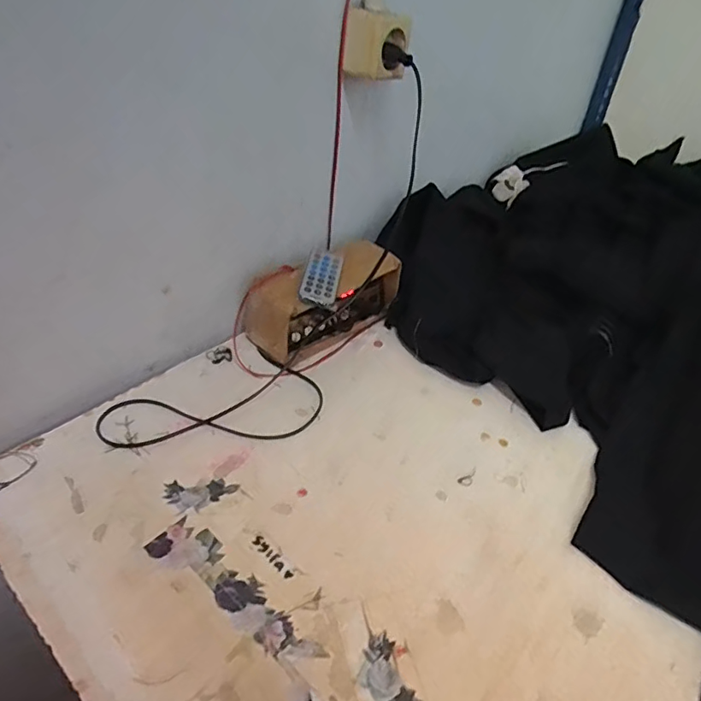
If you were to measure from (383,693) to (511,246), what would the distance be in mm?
485

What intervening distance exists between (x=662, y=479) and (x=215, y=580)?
38.6 centimetres

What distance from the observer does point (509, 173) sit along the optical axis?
2.816 feet

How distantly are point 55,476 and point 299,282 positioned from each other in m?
0.296

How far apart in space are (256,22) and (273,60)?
0.043 metres

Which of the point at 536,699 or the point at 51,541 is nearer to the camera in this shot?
the point at 536,699

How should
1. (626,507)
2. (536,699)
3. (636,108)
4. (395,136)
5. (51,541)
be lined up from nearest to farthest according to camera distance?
1. (536,699)
2. (51,541)
3. (626,507)
4. (395,136)
5. (636,108)

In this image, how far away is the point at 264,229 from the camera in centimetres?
55.7

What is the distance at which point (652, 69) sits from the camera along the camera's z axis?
3.315 feet

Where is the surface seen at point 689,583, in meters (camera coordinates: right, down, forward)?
(0.263, 0.180, 0.409)

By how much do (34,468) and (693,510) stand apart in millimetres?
561

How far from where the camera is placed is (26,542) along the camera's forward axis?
1.350 ft

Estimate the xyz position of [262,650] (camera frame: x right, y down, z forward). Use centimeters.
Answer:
(-6.1, 21.1, 37.0)

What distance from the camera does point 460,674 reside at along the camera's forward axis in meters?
0.365

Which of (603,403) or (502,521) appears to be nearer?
(502,521)

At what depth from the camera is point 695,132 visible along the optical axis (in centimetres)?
106.1

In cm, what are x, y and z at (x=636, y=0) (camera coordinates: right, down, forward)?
(51.2, -62.7, 94.4)

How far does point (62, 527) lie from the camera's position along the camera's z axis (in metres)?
0.425

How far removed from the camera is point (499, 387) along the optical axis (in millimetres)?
587

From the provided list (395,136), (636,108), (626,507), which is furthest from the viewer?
(636,108)

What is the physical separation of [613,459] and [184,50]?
48.4 centimetres

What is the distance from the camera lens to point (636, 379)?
1.799ft

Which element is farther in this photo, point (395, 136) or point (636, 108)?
point (636, 108)
